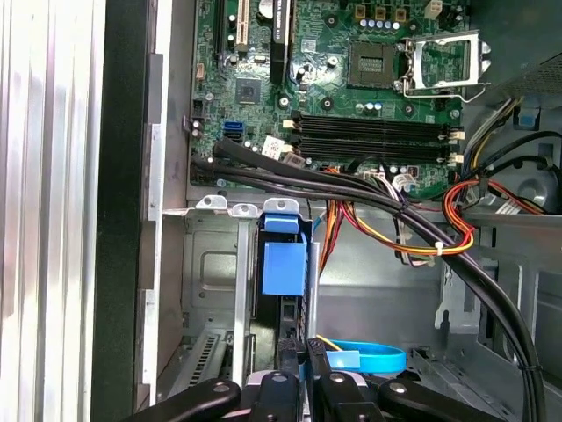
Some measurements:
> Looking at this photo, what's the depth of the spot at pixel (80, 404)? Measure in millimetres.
In camera coordinates, the spot at pixel (80, 404) has a depth of 326 mm.
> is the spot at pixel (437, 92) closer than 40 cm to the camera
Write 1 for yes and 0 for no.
1
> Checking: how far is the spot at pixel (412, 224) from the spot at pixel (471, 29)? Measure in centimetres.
Between the spot at pixel (412, 224) and the spot at pixel (471, 29), the distance is 20.4 cm.
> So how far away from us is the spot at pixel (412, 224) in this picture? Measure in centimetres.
Measured from the camera, the spot at pixel (412, 224) is 25.2 cm away.
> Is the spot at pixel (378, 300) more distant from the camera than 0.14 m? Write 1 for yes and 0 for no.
1
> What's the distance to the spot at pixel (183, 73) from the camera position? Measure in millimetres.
The distance between the lens and the spot at pixel (183, 73) is 278 mm.
